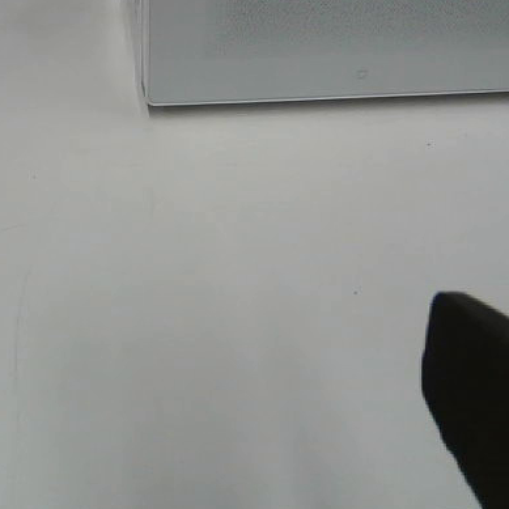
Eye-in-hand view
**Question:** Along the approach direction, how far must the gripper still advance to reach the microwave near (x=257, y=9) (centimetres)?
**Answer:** About 39.9 cm.

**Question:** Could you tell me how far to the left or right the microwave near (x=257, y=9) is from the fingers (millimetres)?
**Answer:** 69 mm right, roughly.

